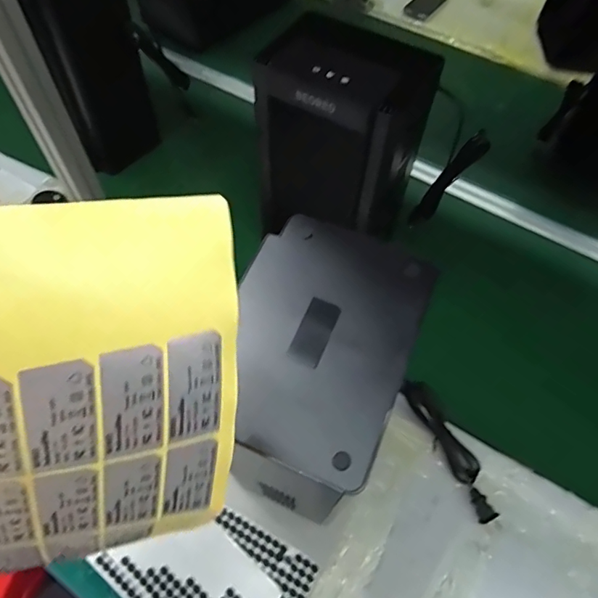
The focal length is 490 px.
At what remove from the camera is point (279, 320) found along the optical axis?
0.37m

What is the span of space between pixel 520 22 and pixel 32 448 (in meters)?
1.38

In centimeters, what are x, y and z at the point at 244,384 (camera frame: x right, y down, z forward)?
(-3.9, 6.1, 35.0)

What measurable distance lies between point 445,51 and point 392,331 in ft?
3.32

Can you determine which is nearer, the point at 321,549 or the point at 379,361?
the point at 379,361

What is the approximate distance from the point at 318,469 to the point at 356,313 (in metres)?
0.12

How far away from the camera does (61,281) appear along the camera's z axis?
0.18 metres

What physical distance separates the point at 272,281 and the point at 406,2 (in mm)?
1138

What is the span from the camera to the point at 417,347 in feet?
3.31

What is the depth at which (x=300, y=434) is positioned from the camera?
337 mm

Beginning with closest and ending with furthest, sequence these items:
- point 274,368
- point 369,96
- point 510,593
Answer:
point 274,368 < point 369,96 < point 510,593

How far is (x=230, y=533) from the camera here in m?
0.62

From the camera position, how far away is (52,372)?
172mm

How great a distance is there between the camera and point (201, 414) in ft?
0.72

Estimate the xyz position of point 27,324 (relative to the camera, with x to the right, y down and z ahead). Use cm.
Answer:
(-10.0, 0.9, 17.9)

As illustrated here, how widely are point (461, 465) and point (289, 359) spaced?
1.289 ft

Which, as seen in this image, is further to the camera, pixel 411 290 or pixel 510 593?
pixel 510 593

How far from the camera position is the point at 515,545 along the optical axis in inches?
24.20

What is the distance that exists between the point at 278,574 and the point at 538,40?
1.22 meters

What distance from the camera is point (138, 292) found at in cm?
19.3

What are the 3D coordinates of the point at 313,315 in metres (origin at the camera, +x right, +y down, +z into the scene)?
(0.011, 0.012, 0.377)

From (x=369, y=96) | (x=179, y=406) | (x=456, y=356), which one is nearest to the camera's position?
(x=179, y=406)
